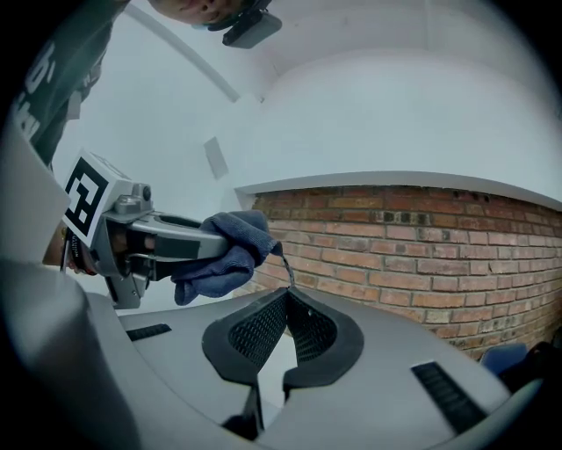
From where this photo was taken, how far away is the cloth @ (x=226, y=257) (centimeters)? 11.6 centimeters
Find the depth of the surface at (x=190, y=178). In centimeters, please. 65.0 centimeters
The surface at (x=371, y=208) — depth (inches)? 19.0 inches
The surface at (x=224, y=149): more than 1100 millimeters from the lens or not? nope
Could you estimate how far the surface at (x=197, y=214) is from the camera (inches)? 27.3 inches
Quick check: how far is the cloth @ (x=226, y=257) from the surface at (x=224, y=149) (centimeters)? 76.3 centimeters
